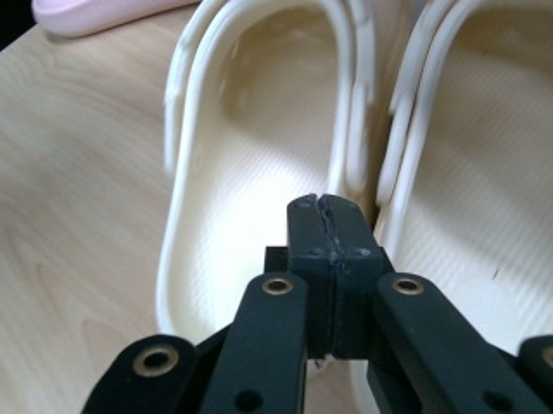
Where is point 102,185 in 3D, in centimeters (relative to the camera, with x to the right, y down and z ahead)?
(-12.1, -1.5, 26.4)

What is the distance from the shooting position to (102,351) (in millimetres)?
204

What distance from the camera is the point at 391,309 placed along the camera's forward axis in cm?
6.3

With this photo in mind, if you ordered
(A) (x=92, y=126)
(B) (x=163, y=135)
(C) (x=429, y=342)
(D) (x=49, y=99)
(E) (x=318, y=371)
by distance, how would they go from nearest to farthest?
(C) (x=429, y=342), (E) (x=318, y=371), (B) (x=163, y=135), (A) (x=92, y=126), (D) (x=49, y=99)

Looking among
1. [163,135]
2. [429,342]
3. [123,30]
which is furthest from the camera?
[123,30]

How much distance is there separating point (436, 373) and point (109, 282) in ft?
0.70

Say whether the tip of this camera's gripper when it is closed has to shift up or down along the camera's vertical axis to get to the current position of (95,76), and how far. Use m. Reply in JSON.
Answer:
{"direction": "up", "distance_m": 0.122}

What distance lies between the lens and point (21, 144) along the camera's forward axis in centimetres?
30.9

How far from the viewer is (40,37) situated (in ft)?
1.27

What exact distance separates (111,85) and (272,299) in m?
0.31

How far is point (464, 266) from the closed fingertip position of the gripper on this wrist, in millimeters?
97

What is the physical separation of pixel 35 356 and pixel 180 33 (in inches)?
10.61

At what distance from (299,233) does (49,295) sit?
21.0cm

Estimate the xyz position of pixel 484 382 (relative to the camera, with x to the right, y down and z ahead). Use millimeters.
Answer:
(27, 23, 47)

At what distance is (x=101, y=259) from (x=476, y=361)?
0.747 feet

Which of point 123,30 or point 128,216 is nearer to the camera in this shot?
point 128,216

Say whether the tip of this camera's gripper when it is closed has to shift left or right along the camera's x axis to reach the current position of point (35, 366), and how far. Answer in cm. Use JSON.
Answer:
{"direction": "left", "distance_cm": 14.6}

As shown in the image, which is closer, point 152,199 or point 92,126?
point 152,199

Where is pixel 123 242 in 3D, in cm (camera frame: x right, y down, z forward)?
(-9.5, 2.2, 23.6)

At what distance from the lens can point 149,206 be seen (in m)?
0.24

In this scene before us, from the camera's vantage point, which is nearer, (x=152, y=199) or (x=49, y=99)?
(x=152, y=199)

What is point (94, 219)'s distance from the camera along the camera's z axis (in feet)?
0.82

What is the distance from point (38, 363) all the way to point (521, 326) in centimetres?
24.5

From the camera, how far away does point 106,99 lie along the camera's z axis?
0.31 m

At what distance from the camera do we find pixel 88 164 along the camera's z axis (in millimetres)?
278

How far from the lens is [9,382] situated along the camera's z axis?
0.21 m

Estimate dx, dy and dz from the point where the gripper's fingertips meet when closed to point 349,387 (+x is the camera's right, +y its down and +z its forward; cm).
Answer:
(2.0, 7.3, 5.5)
